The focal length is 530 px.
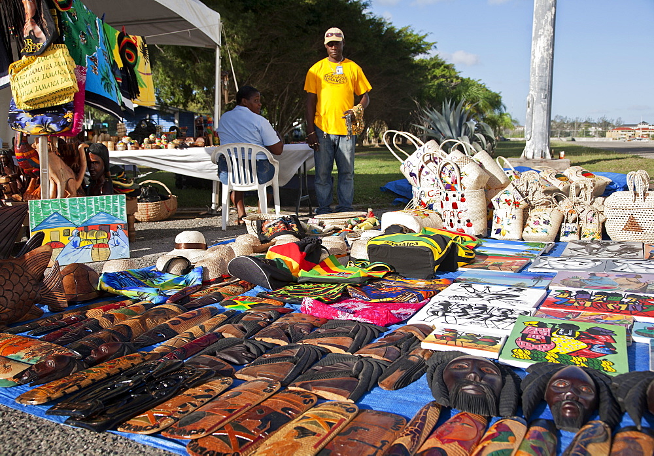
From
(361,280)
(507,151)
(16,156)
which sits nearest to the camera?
(361,280)

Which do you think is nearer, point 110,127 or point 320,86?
point 320,86

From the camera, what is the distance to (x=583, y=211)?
453 cm

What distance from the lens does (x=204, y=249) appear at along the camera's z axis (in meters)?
3.76

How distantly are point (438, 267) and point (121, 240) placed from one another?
2.46m

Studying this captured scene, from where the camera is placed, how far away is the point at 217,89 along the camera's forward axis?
7340 millimetres

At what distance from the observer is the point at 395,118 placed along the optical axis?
108 ft

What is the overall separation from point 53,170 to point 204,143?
8.79 ft

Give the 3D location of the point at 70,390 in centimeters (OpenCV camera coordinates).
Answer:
(-85, 54, 177)

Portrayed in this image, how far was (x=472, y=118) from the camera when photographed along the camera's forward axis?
29.6ft

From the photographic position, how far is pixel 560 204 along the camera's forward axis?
4.67m

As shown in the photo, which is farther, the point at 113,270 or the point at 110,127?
the point at 110,127

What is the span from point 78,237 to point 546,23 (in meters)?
9.51

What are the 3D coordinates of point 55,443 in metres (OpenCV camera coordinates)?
(-0.80, 0.63, 1.57)

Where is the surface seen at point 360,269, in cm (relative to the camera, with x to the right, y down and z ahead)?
(20, 26, 332)

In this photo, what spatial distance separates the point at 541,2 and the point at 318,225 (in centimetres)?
794

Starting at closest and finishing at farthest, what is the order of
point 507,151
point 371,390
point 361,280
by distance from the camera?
1. point 371,390
2. point 361,280
3. point 507,151

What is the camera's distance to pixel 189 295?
3.03 meters

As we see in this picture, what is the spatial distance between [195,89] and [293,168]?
40.5 feet

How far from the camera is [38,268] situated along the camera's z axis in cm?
250

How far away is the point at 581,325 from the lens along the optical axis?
7.36ft

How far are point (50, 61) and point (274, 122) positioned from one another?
59.2ft
